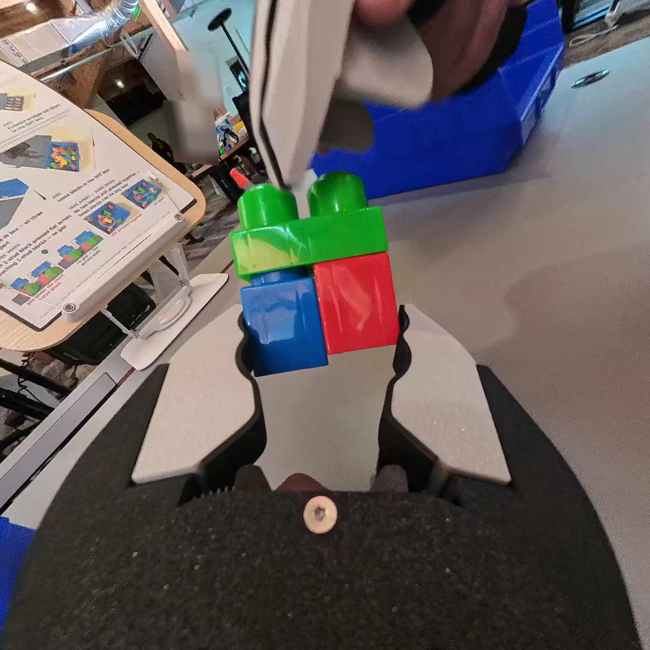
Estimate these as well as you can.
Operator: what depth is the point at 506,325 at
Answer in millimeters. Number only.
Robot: 194
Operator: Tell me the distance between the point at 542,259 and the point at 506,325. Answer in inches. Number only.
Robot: 2.7
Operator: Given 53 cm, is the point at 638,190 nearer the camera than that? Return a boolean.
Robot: True
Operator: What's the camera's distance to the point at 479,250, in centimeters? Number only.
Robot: 25.5
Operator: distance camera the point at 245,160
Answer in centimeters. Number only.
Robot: 322.9
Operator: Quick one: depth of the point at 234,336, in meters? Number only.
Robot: 0.101
